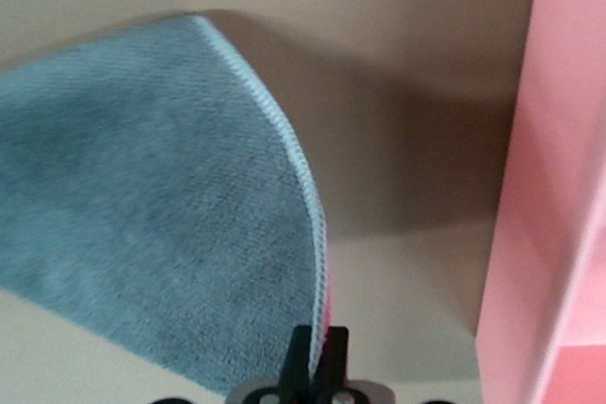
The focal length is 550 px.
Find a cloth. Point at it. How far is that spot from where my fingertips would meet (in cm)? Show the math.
Where the fingertips would meet: at (323, 359), depth ≈ 16.4 cm
Cloth: at (120, 180), depth ≈ 22.2 cm
Forward = object depth − fingertip depth = 22.2 − 16.4 = 5.8 cm
Right of the fingertips ≈ -8.7 cm
Down from the fingertips ≈ -5.2 cm
Total distance = √(forward² + right² + down²) = √(5.8² + (-8.7)² + (-5.2)²) = 11.7 cm
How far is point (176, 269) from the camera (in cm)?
22.1
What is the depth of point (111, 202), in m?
0.224
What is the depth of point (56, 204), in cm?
22.5
